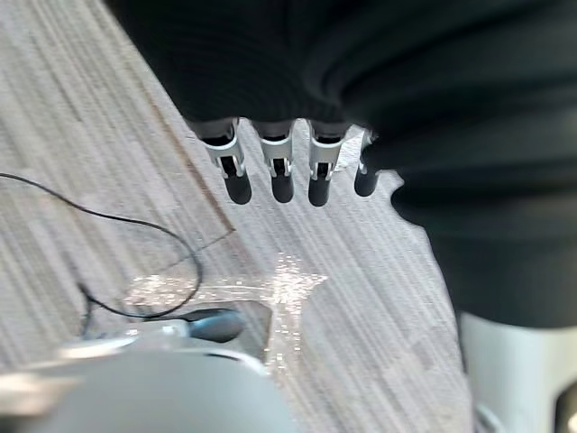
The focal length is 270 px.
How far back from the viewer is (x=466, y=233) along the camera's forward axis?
0.061 m

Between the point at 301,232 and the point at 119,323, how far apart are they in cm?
41.7

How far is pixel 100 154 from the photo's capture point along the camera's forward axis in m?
0.577

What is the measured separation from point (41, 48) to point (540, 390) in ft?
2.977

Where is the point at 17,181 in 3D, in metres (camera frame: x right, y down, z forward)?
(-0.568, -0.089, 0.553)

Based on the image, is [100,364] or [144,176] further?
[144,176]

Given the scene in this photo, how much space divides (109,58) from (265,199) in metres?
0.459

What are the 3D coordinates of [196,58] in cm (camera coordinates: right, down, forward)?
(-2.6, -4.3, 7.0)

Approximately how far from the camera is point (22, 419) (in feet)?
0.334

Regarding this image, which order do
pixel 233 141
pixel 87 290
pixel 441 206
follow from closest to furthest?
pixel 441 206 < pixel 233 141 < pixel 87 290

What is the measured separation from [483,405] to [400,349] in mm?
608

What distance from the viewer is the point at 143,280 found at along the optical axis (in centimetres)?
56.5

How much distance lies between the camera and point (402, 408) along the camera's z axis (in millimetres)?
605

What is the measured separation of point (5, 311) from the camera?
530 millimetres

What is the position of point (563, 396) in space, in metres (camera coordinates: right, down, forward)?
(0.071, 0.046, 0.071)

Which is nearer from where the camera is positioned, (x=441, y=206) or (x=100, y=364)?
(x=441, y=206)

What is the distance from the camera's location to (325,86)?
6.9 cm

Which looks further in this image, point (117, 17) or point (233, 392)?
point (233, 392)

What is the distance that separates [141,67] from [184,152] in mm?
213

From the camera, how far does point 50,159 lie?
56.6cm

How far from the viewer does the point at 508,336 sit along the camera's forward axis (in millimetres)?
67

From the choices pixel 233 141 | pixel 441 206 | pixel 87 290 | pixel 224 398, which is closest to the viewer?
pixel 441 206

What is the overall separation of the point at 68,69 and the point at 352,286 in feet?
2.554
